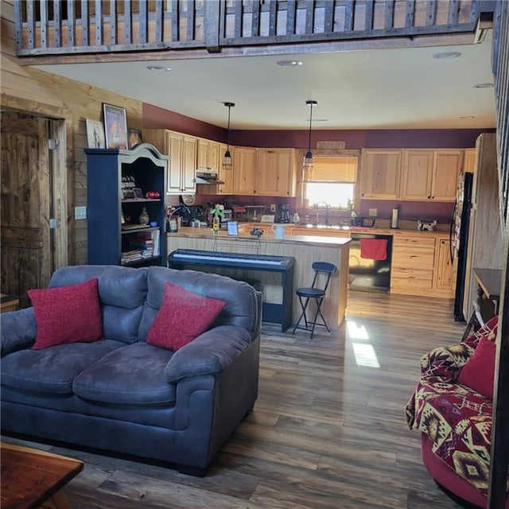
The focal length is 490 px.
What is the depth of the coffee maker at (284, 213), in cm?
857.8
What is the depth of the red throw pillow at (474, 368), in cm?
265.0
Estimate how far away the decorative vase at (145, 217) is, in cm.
579.3
